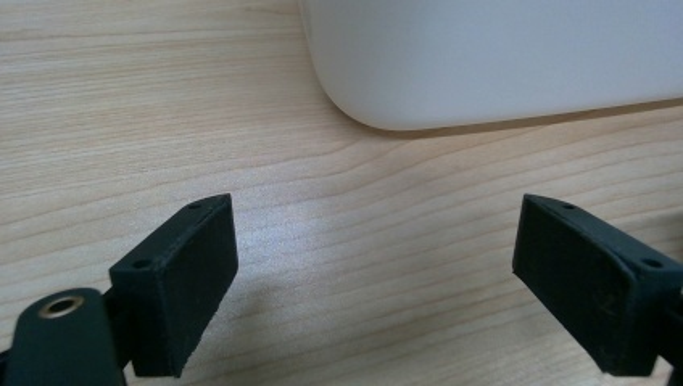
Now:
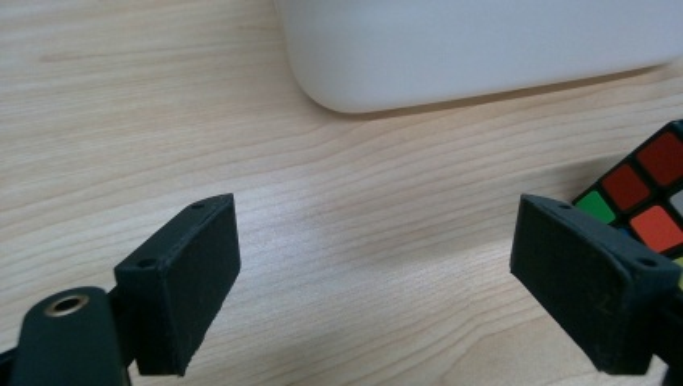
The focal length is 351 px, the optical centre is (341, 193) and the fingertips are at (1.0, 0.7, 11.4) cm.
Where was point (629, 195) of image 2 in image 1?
out of view
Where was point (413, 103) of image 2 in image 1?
[466, 122]
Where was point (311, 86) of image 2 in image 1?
[340, 92]
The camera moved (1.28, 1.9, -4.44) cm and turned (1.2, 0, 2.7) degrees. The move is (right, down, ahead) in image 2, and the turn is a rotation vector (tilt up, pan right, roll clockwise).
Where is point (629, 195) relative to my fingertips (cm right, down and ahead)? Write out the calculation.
In image 1: out of view, so can't triangulate
Estimated depth ≈ 13.5 cm
Right of the camera = (x - centre x) · depth / focal length = (629 - 341) · 13.5 / 351 = 11.1 cm
Down from the camera = (y - centre y) · depth / focal length = (195 - 193) · 13.5 / 351 = 0.1 cm
From the fingertips = (right, down, depth) - fingertips = (11.1, 0.1, 13.5) - (1.0, 0.7, 11.4) = (10.1, -0.6, 2.1) cm
Between the fingers? no
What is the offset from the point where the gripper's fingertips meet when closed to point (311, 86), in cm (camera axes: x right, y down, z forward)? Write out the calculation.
In image 1: (340, 92)
Lens distortion: small
Without the rotation = (340, 92) rotated by (-1.2, 0, -2.7) degrees = (335, 100)
Shift in x = 335 - 311 = 24 px
Pixels from centre = 335 - 341 = -6 px
Depth = (focal length · move right - pixels from centre · move ahead) / shift = (351 · 1.28 - (-6) · (-4.44)) / 24 = (449.28 - 26.64) / 24 = 422.64 / 24 = 17.6 cm
Right of the camera = (x - centre x) · depth / focal length = (311 - 341) · 17.6 / 351 = -1.5 cm
Down from the camera = (y - centre y) · depth / focal length = (86 - 193) · 17.6 / 351 = -5.4 cm
From the fingertips = (right, down, depth) - fingertips = (-1.5, -5.4, 17.6) - (1.0, 0.7, 11.4) = (-2.5, -6.1, 6.2) cm
Between the fingers? no
